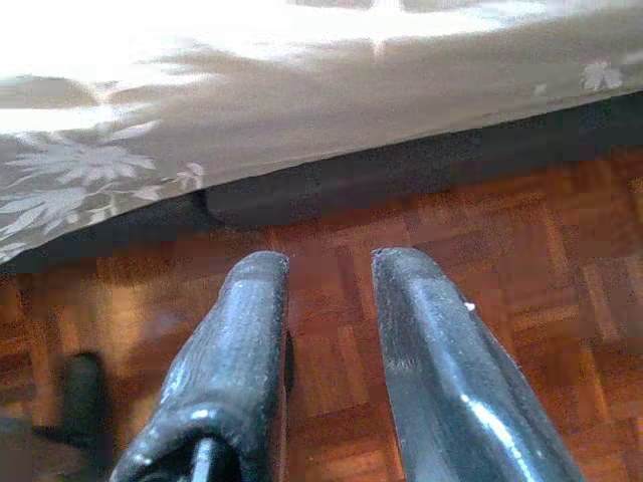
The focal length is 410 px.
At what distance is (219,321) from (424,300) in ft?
0.113

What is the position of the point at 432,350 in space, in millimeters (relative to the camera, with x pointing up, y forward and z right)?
(-17, 62, 18)

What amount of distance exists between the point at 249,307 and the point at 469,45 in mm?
278

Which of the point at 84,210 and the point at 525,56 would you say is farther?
the point at 84,210

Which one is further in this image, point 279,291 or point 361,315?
point 361,315

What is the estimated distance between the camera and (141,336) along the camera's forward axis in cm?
69.7

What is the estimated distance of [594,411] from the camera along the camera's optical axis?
701 millimetres

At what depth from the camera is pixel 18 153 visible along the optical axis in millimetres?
289

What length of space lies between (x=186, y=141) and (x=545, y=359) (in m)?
0.712

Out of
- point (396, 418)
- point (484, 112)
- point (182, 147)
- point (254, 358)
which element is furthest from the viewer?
point (484, 112)

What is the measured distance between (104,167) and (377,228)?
47.2 cm

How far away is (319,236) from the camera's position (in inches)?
27.55

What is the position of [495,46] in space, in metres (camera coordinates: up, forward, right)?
(0.135, 0.280, 0.126)

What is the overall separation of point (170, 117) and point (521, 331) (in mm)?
690

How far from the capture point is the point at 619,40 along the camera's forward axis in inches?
11.79

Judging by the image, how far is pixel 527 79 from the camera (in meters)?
0.324

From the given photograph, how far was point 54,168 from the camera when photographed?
1.033 ft

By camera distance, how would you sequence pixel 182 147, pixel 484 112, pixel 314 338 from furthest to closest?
pixel 314 338, pixel 484 112, pixel 182 147

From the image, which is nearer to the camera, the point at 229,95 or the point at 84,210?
the point at 229,95

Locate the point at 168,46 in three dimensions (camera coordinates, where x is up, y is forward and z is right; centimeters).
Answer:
(11.9, 24.9, -9.3)

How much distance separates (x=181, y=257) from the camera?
70.1 centimetres

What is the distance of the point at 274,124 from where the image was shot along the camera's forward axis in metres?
0.314

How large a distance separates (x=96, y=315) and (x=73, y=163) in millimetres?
473
